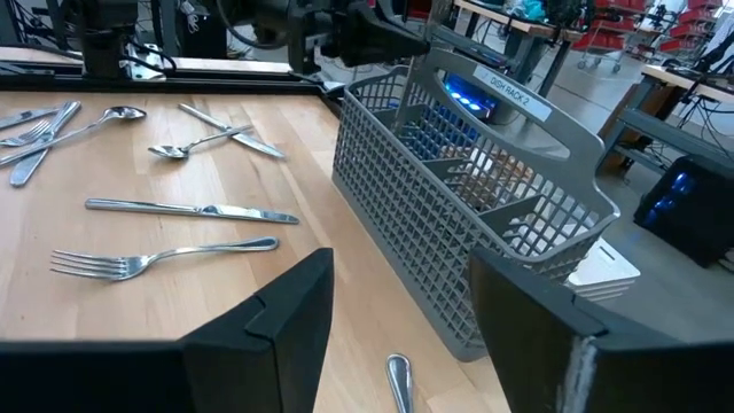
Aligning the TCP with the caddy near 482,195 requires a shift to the right.
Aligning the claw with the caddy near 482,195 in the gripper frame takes 10.5 centimetres to the right and 6.6 centimetres down.
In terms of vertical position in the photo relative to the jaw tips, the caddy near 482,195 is further up.
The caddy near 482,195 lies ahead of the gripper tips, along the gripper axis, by 25.9 centimetres.
